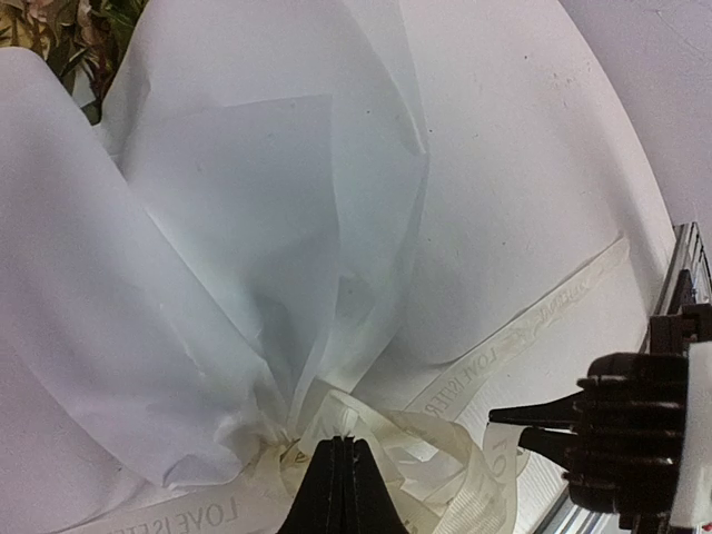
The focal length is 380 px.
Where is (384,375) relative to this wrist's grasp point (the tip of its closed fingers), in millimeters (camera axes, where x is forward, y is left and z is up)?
(102, -20, -10)

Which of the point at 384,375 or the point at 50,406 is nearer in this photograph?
the point at 50,406

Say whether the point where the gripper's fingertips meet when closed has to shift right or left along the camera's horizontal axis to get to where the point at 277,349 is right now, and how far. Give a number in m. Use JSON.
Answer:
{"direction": "left", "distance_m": 0.023}

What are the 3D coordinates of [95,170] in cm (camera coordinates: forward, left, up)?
(9.1, 7.3, 2.6)

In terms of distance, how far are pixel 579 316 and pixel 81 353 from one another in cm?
33.1

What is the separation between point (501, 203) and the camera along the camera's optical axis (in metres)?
0.25

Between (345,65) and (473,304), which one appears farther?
(473,304)

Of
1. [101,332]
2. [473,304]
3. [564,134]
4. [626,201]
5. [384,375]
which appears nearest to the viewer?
[101,332]

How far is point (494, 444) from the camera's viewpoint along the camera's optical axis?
0.499 feet

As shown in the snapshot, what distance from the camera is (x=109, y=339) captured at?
9.8 cm

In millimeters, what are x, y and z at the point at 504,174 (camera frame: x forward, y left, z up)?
(255, -115, 62)

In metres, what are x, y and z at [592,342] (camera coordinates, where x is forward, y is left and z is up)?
(0.281, -0.217, -0.072)

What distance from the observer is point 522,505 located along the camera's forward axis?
231mm

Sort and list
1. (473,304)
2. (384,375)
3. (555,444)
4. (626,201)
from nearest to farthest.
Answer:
1. (555,444)
2. (384,375)
3. (473,304)
4. (626,201)

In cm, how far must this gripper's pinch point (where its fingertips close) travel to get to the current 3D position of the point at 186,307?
6.2

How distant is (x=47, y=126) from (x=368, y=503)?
0.13 m

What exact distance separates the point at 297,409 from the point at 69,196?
0.10 meters

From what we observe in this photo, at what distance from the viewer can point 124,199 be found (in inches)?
3.80

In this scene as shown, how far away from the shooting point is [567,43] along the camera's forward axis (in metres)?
0.35

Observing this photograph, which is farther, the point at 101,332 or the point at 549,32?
the point at 549,32

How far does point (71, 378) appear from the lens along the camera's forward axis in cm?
9.7

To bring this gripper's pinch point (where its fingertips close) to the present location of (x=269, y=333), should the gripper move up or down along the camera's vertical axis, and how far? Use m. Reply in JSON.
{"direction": "up", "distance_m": 0.028}

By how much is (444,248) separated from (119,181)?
17.9 centimetres

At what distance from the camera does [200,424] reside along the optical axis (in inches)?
4.30

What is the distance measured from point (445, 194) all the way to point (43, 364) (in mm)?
224

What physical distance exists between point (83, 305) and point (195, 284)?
1.44 inches

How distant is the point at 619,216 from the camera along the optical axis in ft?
1.08
